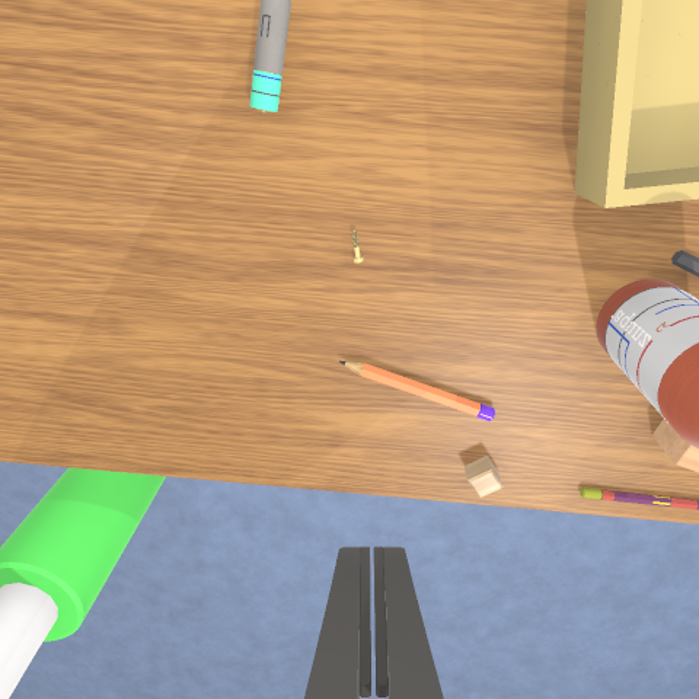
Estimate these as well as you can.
the cube near (484, 476) lateral offset from the gripper axis (metres) = 0.079 to the right
approach-axis distance from the gripper tips to the pencil near (421, 391) (metres) = 0.217
the point at (478, 158) camera depth (metres) = 0.289
jaw alignment to the point at (478, 158) (metres) = 0.059 to the right and 0.051 up
end effector aim correction toward the battery (metres) = 0.049 to the left and 0.100 up
planar end effector move to the bolt (metres) = 0.006 to the left and 0.002 up
lateral correction for the pencil near (673, 503) = right
